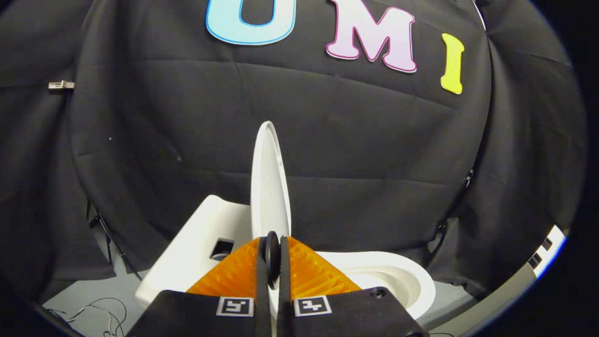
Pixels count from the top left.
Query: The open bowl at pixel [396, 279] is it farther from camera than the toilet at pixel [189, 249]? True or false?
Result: true
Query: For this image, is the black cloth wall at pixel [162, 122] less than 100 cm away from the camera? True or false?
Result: true
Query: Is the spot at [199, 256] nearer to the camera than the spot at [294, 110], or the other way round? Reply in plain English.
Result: Looks like the spot at [199, 256].
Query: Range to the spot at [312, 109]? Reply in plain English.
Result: The camera is 65.7 cm from the spot at [312, 109].
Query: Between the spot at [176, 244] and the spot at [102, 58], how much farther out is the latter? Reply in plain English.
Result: Roughly 11.7 cm farther from the camera.
